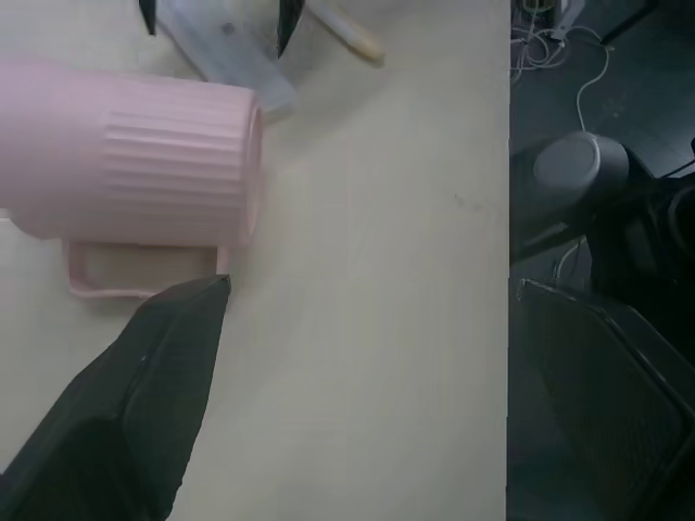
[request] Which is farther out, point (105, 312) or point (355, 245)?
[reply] point (355, 245)
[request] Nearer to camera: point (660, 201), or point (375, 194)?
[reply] point (375, 194)
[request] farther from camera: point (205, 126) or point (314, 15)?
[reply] point (314, 15)
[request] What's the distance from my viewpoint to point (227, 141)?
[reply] ~18.7 cm
